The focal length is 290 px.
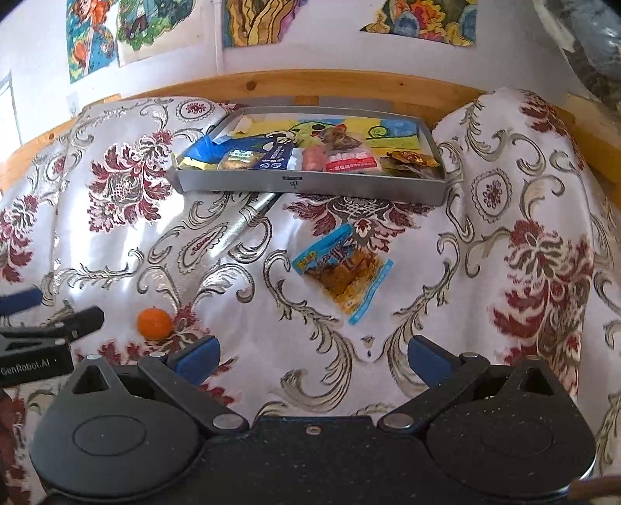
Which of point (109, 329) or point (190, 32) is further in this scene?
point (190, 32)

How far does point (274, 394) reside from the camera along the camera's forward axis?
0.716ft

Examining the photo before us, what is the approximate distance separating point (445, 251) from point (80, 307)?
403mm

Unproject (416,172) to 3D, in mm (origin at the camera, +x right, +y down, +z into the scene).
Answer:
(120, -112, 316)

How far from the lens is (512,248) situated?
0.764 feet

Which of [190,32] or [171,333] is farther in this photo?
[190,32]

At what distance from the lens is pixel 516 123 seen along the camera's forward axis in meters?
0.29

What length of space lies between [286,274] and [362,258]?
3.19 inches

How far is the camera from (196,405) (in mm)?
60

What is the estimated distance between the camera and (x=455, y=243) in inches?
11.05

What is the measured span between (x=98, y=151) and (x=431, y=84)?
0.59 meters

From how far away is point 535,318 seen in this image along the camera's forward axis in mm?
197

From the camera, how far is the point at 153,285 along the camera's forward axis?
0.30 m

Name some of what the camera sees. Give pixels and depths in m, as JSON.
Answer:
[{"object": "crinkly blue snack packet", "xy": [343, 267], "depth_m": 0.288}]

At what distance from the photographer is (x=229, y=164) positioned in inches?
14.39

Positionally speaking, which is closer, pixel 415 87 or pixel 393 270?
pixel 393 270

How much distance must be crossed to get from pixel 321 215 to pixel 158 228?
23.0 cm

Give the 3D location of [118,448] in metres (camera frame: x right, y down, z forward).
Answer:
(-0.038, 0.035, 0.039)
